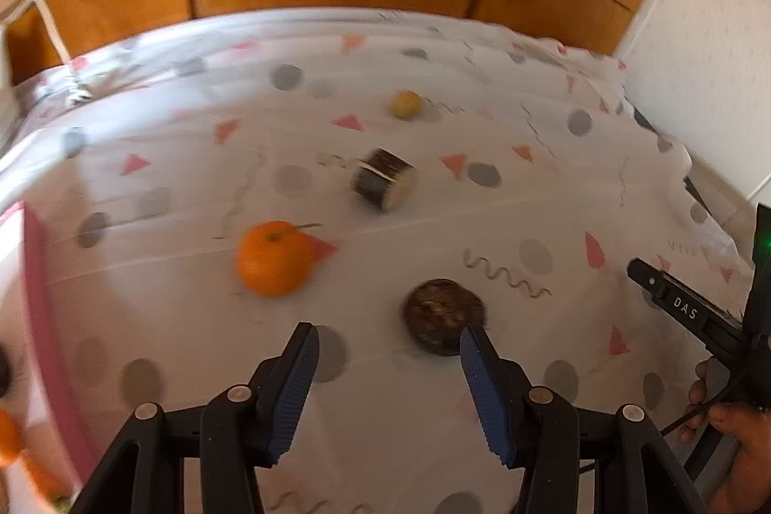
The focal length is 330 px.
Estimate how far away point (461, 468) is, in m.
0.138
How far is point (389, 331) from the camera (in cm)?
17.6
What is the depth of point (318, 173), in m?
0.228
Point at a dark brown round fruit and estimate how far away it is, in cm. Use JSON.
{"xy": [439, 309], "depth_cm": 16.6}
